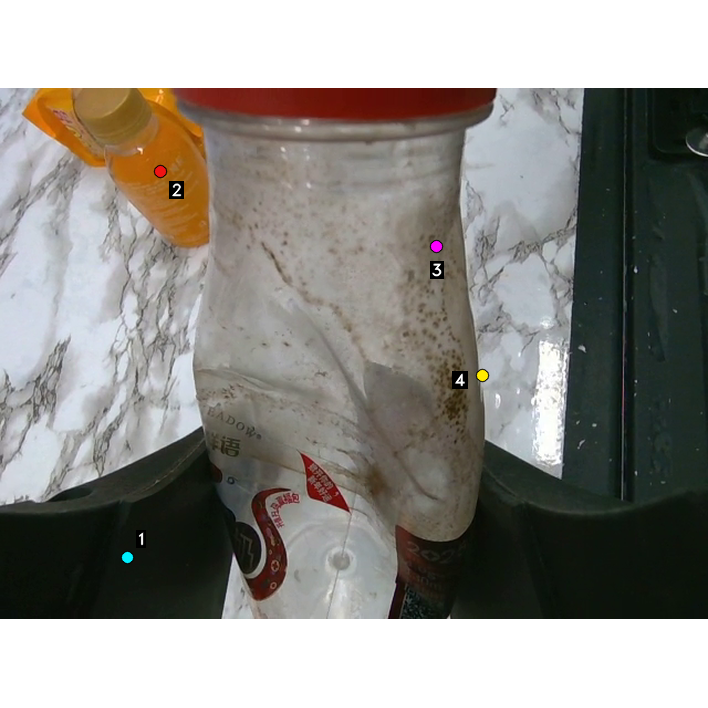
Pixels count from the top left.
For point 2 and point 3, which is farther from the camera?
point 2

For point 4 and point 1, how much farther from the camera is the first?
214mm

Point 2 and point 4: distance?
257mm

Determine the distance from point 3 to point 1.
70mm

